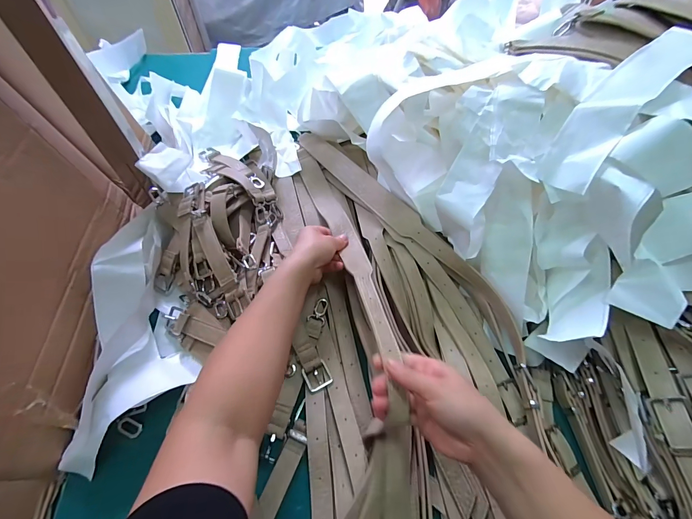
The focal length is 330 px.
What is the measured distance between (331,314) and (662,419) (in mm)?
385

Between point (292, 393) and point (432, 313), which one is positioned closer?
point (292, 393)

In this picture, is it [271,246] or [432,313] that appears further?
[271,246]

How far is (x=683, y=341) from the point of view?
0.362m

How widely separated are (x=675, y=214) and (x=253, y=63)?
0.731 metres

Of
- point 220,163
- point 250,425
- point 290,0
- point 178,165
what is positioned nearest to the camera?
point 250,425

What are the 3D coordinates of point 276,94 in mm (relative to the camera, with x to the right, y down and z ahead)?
(-147, -349, 696)

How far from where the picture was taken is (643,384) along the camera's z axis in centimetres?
36.6

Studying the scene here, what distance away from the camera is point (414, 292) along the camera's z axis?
467mm

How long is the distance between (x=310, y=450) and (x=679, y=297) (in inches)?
16.68

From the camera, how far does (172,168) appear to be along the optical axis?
51.3 centimetres

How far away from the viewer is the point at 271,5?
6.968ft

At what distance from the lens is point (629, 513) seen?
348 mm

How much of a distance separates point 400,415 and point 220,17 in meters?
2.479

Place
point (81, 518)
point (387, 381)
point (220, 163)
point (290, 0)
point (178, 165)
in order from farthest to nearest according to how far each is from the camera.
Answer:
point (290, 0)
point (220, 163)
point (178, 165)
point (81, 518)
point (387, 381)

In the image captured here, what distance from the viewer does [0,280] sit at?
0.373m

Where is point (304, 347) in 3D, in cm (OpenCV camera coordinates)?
(-5.4, 11.6, 43.6)

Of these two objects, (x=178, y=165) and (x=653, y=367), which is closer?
(x=653, y=367)

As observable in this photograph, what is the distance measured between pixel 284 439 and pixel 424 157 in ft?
1.500

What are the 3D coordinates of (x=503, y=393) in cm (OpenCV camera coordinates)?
(20.0, 17.1, 41.7)

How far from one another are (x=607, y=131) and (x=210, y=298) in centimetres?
54.0

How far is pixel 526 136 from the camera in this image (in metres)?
0.410

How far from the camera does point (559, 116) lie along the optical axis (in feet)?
1.339
